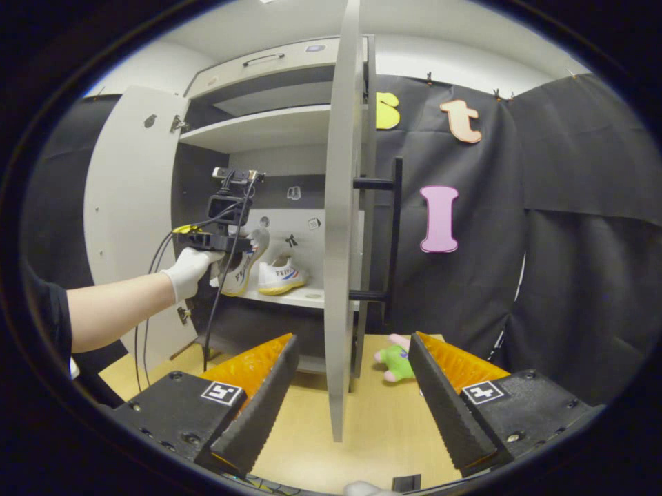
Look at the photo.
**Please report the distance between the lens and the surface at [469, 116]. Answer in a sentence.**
Looking through the camera, the surface at [469, 116] is about 69.2 centimetres away.

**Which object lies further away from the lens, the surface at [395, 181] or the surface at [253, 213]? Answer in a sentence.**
Between the surface at [395, 181] and the surface at [253, 213], the greater distance from the camera belongs to the surface at [253, 213].

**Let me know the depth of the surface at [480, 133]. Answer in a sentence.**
The surface at [480, 133] sits 69.7 centimetres from the camera.

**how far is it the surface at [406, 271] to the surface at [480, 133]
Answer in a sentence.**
In the real scene, the surface at [406, 271] and the surface at [480, 133] are separated by 81.7 centimetres, point to point.

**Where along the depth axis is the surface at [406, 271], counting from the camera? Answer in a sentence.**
The surface at [406, 271] appears at a camera distance of 88.0 centimetres.

